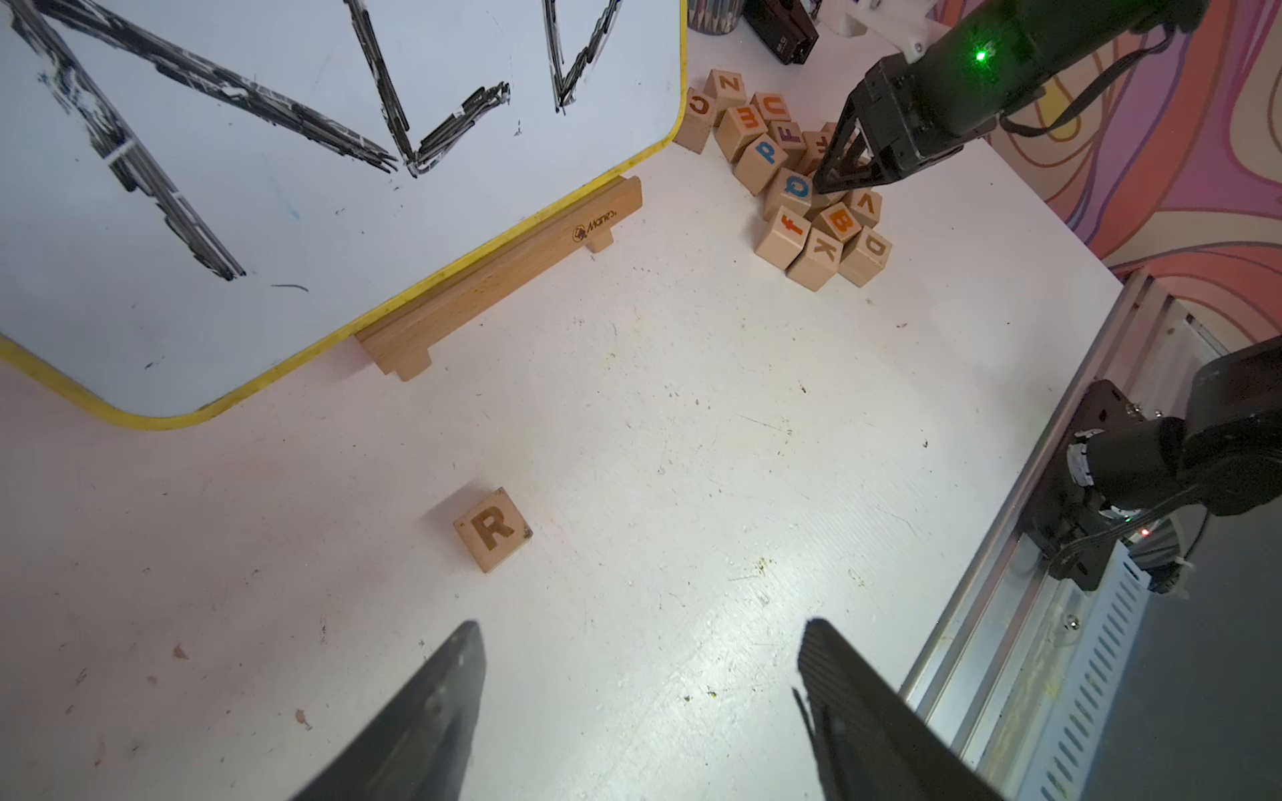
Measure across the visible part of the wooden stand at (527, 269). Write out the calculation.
Actual span ≈ 18.9 cm
Edges: (375, 361), (642, 200)
Apparent span = √((642 - 375)² + (361 - 200)²) = 312 px
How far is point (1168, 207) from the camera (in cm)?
49.2
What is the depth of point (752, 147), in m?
0.39
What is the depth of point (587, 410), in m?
0.30
